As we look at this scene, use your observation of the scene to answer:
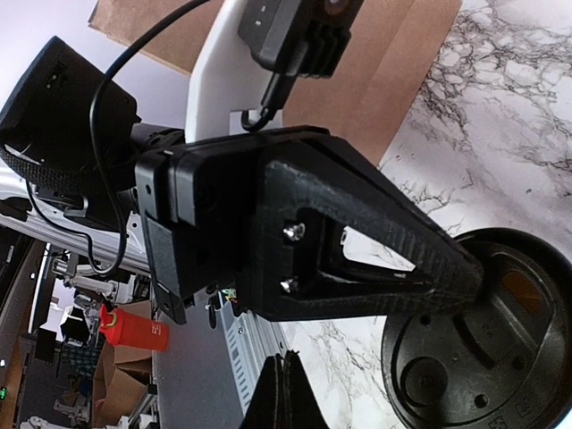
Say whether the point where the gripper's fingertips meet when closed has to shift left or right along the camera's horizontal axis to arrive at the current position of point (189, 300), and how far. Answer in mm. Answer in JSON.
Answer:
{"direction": "left", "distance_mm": 35}

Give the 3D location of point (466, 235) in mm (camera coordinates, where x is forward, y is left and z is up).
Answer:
(103, -72, -9)

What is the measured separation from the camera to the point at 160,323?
0.715m

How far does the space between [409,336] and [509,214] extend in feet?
0.498

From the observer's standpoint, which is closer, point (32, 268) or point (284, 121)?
point (284, 121)

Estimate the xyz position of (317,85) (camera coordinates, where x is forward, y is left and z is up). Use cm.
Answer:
(25.9, -3.5, 11.3)

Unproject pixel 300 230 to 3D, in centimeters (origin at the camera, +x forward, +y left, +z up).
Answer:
(10.0, -0.7, -0.6)

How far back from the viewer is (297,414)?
0.061 meters

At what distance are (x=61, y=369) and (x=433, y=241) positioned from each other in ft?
12.129

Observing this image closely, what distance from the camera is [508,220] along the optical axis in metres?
0.183

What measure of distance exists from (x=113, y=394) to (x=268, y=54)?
3.340ft

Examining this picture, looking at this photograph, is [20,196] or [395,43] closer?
[395,43]

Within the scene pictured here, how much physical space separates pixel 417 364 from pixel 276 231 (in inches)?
2.82

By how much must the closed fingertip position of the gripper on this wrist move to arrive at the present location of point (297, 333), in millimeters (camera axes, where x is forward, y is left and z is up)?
(239, -20, -86)

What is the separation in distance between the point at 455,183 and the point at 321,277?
183mm

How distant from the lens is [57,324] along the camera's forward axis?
3076 mm

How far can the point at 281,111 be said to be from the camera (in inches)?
4.85

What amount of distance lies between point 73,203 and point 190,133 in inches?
5.30

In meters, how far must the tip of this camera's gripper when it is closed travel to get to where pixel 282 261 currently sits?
0.036

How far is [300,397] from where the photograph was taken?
0.068 metres

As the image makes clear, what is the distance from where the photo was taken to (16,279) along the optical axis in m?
3.688

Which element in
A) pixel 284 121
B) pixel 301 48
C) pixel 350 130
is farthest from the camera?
pixel 350 130

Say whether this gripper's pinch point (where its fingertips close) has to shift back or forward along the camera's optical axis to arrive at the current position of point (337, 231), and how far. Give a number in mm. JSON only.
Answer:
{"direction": "forward", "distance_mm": 26}

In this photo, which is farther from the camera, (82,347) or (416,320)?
(82,347)

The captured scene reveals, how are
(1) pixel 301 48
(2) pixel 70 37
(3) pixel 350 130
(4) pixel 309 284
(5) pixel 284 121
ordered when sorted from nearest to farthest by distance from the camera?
(1) pixel 301 48 < (4) pixel 309 284 < (5) pixel 284 121 < (3) pixel 350 130 < (2) pixel 70 37

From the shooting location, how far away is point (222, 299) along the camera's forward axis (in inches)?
20.04

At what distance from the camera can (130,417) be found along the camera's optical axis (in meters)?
0.730
